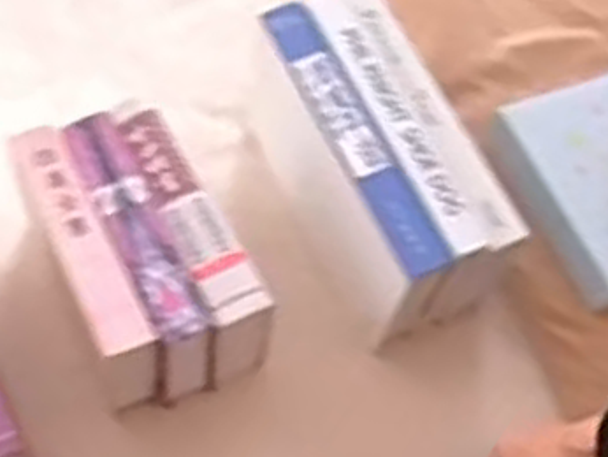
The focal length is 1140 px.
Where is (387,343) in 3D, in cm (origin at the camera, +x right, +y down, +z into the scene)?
(7.6, 10.6, 105.5)

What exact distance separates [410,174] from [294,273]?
0.197m

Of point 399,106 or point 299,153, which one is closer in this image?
point 399,106

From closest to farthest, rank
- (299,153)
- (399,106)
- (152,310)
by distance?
1. (152,310)
2. (399,106)
3. (299,153)

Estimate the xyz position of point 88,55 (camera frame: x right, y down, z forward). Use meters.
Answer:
(-0.218, -0.176, 1.155)

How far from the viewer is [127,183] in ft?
3.041

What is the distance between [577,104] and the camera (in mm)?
1115

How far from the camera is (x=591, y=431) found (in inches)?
25.29

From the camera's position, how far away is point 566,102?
110.8 cm

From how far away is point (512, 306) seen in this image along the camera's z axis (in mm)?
1074

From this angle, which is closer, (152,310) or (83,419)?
(152,310)

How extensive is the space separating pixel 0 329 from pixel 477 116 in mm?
495

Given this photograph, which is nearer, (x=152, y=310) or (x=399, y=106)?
(x=152, y=310)

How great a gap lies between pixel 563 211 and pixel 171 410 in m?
0.387

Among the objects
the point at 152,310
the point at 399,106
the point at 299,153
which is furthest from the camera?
the point at 299,153

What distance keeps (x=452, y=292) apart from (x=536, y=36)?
29.7 centimetres

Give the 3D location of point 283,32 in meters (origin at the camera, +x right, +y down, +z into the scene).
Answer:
(-0.019, -0.167, 0.999)

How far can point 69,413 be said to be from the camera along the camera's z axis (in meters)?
0.987

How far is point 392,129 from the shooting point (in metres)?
0.957

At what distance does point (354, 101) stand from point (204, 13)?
28.2cm

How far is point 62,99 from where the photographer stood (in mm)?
1131

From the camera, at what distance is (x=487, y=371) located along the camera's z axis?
41.70 inches

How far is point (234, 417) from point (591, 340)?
322mm
